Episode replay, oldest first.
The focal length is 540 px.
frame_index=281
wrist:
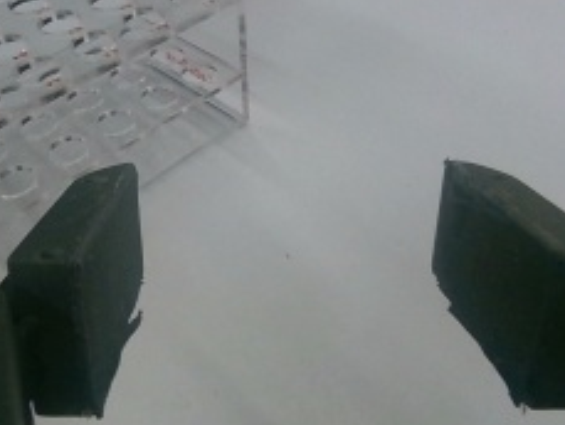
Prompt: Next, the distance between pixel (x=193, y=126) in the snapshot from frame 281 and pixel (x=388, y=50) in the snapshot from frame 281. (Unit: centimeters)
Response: 13.2 centimeters

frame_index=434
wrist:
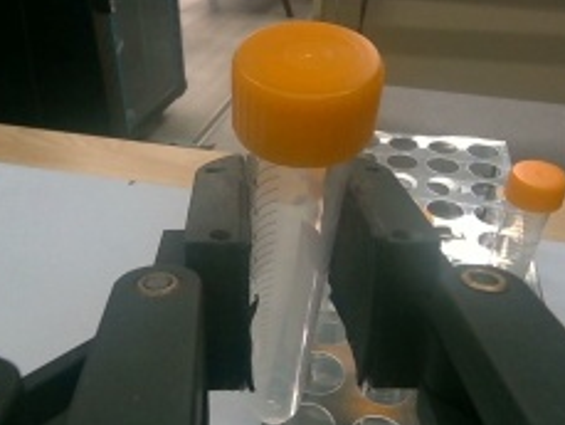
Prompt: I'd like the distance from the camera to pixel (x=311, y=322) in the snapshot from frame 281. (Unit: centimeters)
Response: 19.9 centimeters

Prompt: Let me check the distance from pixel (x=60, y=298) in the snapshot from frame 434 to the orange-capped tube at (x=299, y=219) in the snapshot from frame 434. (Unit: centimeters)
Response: 28.7 centimeters

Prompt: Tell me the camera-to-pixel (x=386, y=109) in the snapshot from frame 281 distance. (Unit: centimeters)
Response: 28.0 centimeters

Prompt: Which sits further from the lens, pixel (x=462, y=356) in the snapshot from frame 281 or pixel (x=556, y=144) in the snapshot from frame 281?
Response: Pixel (x=556, y=144) in the snapshot from frame 281

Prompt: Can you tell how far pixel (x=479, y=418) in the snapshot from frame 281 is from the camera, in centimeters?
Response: 17.6 centimeters

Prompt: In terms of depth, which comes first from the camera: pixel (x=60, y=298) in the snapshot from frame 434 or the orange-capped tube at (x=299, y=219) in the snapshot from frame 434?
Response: The orange-capped tube at (x=299, y=219) in the snapshot from frame 434

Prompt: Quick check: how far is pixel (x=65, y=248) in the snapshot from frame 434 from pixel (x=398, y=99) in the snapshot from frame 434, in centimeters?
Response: 204.1 centimeters

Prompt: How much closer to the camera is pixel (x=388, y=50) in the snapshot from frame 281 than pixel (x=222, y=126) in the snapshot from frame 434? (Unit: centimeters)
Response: 170.5 centimeters

